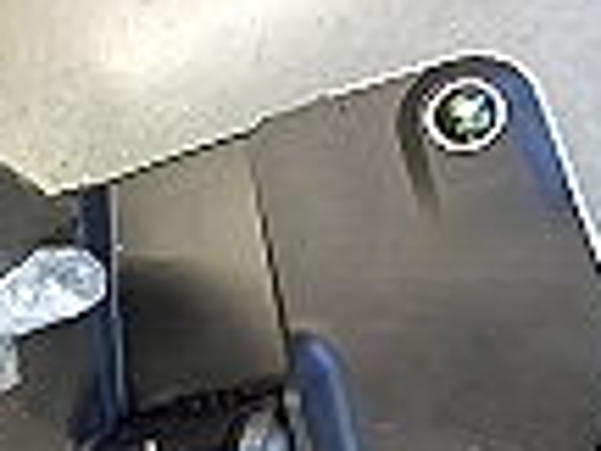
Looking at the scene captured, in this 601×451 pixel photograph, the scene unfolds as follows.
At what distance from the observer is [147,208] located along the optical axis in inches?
20.83

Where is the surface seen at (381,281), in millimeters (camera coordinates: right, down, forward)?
(61, 43, 395)

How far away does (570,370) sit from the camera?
0.36 m

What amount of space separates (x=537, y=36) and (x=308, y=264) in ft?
1.47

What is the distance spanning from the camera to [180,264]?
0.50 m

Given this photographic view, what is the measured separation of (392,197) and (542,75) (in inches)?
14.07

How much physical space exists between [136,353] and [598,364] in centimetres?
38.4

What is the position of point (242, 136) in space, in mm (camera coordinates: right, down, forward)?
(-61, -92, 518)

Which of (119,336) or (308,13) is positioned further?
(308,13)

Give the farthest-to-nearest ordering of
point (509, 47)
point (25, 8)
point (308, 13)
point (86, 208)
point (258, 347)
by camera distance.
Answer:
point (25, 8) > point (308, 13) > point (509, 47) > point (86, 208) > point (258, 347)

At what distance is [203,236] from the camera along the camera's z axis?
0.50 m

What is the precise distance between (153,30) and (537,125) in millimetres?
610

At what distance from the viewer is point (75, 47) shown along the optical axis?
2.652 ft

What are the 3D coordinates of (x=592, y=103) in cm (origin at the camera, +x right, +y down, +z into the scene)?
(33.4, -14.1, 61.9)

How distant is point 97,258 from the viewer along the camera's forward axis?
50.4cm

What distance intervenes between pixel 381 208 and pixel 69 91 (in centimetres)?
63.8

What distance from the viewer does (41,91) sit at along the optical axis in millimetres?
820

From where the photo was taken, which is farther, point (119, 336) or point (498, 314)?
point (119, 336)

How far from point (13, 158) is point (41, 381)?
0.51m

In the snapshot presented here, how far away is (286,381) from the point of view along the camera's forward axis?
0.38 m

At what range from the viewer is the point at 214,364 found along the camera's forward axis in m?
0.46

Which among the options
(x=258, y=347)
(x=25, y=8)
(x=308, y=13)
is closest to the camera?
(x=258, y=347)

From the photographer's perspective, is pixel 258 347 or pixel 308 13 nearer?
pixel 258 347
